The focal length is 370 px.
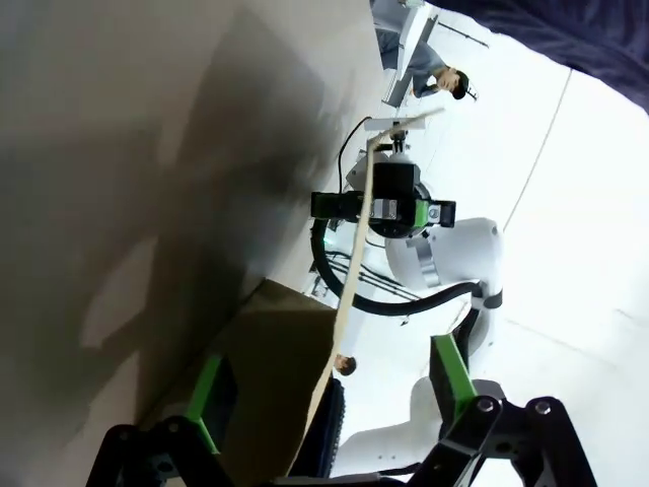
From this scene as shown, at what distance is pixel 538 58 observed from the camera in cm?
316.1

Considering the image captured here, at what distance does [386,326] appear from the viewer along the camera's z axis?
3.37 m

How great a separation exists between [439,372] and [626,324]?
522.0 centimetres

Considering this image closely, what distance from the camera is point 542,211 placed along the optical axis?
11.903 feet

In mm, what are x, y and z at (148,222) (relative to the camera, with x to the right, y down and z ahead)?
(-62, -9, 117)

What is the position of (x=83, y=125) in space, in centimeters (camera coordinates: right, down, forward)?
(-5.6, -2.9, 6.9)

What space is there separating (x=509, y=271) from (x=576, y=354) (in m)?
1.55

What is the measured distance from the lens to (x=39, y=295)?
0.07 metres

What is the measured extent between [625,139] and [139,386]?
481.3cm

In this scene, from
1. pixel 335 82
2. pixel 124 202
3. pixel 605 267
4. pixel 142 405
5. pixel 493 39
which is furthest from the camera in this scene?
pixel 605 267

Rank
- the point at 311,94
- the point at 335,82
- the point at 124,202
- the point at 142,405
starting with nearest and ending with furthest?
the point at 124,202, the point at 142,405, the point at 311,94, the point at 335,82

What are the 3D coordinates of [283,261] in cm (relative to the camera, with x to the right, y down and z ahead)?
(-5.2, 1.4, 43.2)

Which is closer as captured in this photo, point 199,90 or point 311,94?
point 199,90

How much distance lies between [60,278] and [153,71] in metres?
0.06

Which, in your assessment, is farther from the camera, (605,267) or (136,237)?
(605,267)

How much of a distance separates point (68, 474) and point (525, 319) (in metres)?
4.61

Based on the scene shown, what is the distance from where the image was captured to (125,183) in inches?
3.74

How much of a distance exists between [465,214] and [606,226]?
1.81 metres

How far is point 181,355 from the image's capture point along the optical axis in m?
0.21

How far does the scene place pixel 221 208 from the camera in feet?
0.59

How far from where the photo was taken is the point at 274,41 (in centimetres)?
14.3

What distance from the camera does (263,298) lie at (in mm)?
340

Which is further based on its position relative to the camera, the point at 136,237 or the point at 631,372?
the point at 631,372
